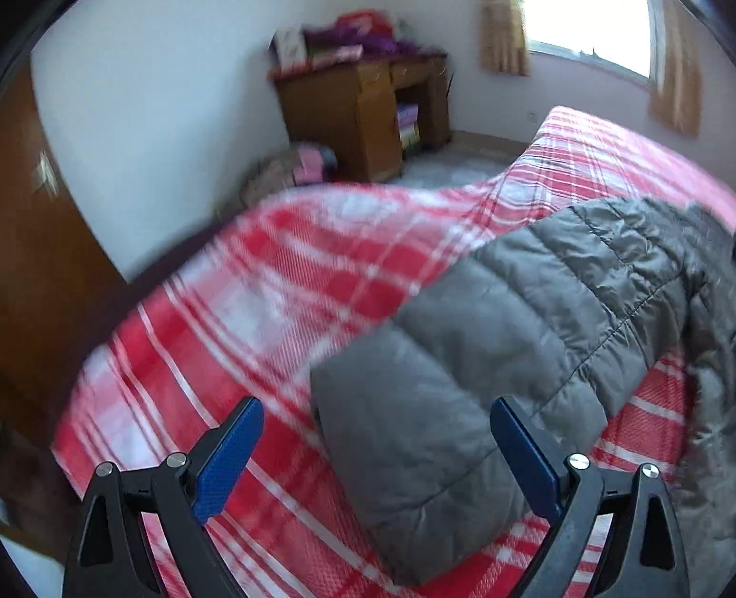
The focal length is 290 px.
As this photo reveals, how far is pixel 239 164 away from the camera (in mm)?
1390

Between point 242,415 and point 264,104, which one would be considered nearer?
point 242,415

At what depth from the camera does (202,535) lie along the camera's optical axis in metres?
0.038

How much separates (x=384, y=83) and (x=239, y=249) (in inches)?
57.12

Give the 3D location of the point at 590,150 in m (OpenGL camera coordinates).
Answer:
(0.510, 0.357, -0.467)

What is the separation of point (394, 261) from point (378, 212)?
0.282 feet

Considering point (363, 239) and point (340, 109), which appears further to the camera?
point (340, 109)

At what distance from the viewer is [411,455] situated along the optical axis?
121 millimetres

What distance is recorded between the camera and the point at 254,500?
140 millimetres

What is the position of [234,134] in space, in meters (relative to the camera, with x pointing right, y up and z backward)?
(-0.717, 0.894, -1.275)

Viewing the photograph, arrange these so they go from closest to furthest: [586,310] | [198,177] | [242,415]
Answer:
[242,415] < [586,310] < [198,177]

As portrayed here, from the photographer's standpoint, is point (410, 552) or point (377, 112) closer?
point (410, 552)

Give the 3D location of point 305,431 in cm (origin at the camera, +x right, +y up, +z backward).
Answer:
(-4.1, -8.4, -17.1)

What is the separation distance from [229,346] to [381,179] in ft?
5.156

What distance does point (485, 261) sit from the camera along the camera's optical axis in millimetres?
198

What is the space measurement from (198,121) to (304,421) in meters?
1.543

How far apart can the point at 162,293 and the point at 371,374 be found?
0.295m

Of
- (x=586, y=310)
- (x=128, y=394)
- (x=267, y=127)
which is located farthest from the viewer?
(x=267, y=127)

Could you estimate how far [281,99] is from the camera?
1.382 meters

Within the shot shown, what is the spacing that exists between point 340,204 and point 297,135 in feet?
5.122

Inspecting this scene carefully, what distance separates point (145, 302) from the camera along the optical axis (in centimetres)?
28.5

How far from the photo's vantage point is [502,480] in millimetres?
104

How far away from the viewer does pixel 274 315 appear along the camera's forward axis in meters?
0.241
